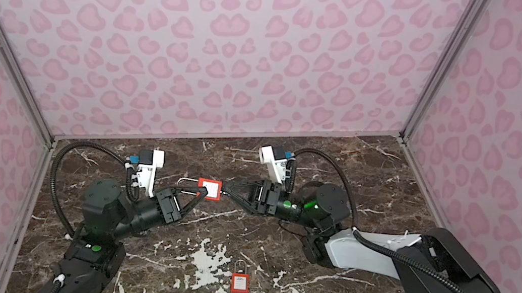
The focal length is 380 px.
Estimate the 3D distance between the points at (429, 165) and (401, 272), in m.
0.792
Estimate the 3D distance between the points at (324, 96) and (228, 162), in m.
0.357
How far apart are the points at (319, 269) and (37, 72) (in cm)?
94.0
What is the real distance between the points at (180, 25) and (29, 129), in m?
0.579
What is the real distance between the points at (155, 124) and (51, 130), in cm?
34.5
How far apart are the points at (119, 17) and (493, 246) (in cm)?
109.1
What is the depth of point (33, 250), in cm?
97.9
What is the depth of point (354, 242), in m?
0.636
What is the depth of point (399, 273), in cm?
51.8
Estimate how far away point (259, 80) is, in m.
1.114
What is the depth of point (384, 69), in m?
1.084
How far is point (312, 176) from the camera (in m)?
1.122
